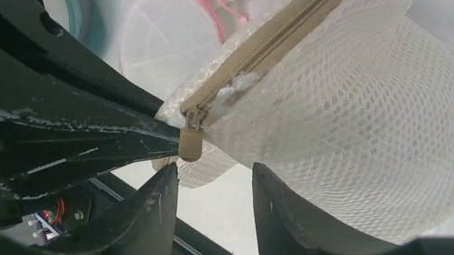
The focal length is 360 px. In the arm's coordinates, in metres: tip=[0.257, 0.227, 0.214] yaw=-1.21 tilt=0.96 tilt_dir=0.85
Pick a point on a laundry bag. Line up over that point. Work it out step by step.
Laundry bag: at (368, 113)
Where the gripper would land: (342, 134)
Offset right in the picture ≈ 0.051 m
Offset up in the picture ≈ 0.024 m
Picture right, in the arm's axes = (cos(yaw), sin(yaw)) = (cos(-1.21), sin(-1.21)) = (0.353, -0.936)
Picture up, in the arm's axes = (-sin(yaw), cos(yaw)) = (0.936, 0.353)
Move = offset right · picture right + offset up · picture up = 0.051 · (0.353, -0.936) + 0.024 · (0.936, 0.353) = (0.040, -0.039) m
Goal = tip + move = (0.257, 0.227) + (0.040, -0.039) = (0.297, 0.188) m
Length of the move = √(0.040² + (-0.039)²) = 0.056 m
Lined up to begin with (within 0.02 m)? 0.056 ≥ 0.02, so no
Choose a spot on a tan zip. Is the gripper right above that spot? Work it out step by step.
Tan zip: at (300, 17)
Where the gripper would land: (342, 134)
Offset right in the picture ≈ 0.036 m (as if seen from straight overhead; perspective puts the point's pixel left of the landing spot)
Offset up in the picture ≈ 0.059 m
Picture right, in the arm's axes = (cos(yaw), sin(yaw)) = (cos(-1.21), sin(-1.21)) = (0.353, -0.936)
Picture up, in the arm's axes = (-sin(yaw), cos(yaw)) = (0.936, 0.353)
Move = offset right · picture right + offset up · picture up = 0.036 · (0.353, -0.936) + 0.059 · (0.936, 0.353) = (0.068, -0.013) m
Goal = tip + move = (0.257, 0.227) + (0.068, -0.013) = (0.325, 0.214) m
Length of the move = √(0.068² + (-0.013)²) = 0.069 m
Lined up (within 0.02 m)? 0.069 ≥ 0.02, so no
